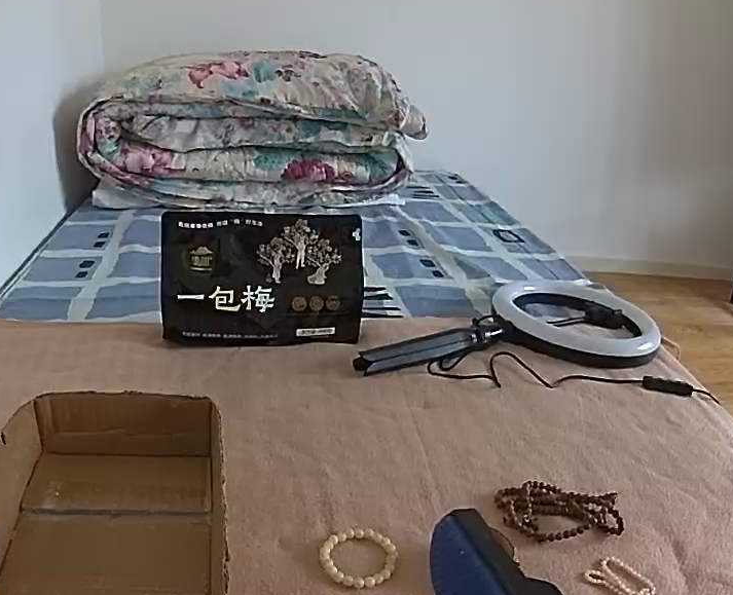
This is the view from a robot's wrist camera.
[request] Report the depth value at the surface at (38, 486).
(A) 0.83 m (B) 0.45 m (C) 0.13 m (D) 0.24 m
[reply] (B)
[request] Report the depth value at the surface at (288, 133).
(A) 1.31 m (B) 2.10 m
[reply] (A)
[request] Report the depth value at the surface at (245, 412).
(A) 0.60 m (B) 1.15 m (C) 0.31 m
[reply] (A)
